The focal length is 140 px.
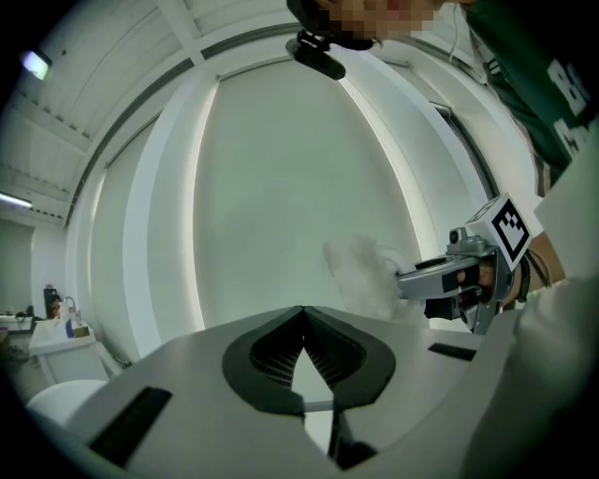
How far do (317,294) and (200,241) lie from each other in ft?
1.459

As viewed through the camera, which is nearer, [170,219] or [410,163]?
[410,163]

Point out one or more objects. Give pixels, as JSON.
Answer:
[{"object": "duster", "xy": [359, 272]}]

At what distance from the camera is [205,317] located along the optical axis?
0.418 metres

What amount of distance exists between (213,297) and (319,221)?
0.437 m

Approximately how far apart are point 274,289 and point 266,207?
26.0cm

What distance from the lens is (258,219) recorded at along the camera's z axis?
44.2 cm

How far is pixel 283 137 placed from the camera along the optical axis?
478 millimetres

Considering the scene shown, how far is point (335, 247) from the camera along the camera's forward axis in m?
0.383

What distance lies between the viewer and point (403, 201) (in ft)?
1.271

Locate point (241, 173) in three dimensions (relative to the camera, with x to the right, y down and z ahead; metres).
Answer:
(-0.211, -0.242, 0.476)

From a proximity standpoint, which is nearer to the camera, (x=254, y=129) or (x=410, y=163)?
(x=410, y=163)

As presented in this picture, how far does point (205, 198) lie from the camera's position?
0.483 meters

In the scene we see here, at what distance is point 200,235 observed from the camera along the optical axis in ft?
1.517

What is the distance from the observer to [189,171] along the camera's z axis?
486 millimetres

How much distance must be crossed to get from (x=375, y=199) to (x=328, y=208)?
15.4 cm

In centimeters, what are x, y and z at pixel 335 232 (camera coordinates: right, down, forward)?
(10.6, -1.8, 40.5)
